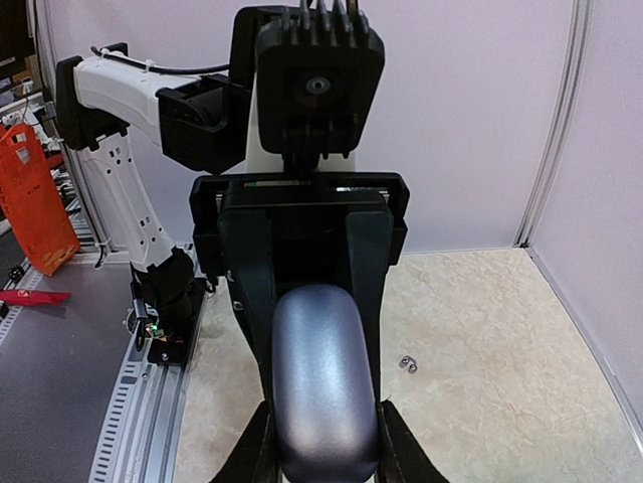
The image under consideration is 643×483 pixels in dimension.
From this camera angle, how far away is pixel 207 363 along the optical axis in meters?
0.50

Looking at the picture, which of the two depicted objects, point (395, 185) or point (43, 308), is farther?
point (43, 308)

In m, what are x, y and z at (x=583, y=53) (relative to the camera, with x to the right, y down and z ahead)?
(0.515, -0.369, 0.471)

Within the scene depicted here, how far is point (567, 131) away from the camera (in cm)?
57.5

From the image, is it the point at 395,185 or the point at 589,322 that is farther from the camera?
the point at 589,322

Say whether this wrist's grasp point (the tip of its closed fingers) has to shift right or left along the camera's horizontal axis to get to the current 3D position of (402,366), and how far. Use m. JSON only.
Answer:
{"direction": "right", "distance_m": 0.121}

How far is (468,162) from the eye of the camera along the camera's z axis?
2.128ft

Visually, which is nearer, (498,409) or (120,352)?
(498,409)

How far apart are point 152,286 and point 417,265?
499 mm

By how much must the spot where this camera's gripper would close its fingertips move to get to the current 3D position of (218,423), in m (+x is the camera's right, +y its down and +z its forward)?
(-0.147, 0.201, 0.323)

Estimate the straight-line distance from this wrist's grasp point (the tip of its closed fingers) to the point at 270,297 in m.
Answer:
0.04

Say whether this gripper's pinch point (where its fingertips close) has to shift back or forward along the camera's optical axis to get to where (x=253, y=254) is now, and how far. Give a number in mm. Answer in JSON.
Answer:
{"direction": "forward", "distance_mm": 31}

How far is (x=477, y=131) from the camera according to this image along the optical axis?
606mm

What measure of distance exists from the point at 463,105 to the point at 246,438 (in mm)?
651

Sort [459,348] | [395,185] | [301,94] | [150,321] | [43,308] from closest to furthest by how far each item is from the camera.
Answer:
[301,94], [395,185], [150,321], [459,348], [43,308]

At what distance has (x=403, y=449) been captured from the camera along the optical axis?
0.214 ft

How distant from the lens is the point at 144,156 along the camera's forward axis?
1.988ft

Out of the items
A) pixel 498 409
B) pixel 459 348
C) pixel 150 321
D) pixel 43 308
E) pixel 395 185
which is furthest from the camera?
pixel 43 308

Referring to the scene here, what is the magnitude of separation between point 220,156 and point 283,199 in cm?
11.2

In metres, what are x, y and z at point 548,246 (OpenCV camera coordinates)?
(0.524, 0.013, 0.681)

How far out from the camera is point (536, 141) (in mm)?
621

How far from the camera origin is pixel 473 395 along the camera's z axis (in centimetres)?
44.4

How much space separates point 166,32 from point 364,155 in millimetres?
425

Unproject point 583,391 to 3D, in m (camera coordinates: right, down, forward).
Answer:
(0.434, 0.253, 0.418)

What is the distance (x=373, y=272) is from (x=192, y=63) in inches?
21.56

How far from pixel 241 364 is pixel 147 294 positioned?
0.591 ft

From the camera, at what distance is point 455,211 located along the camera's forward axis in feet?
2.36
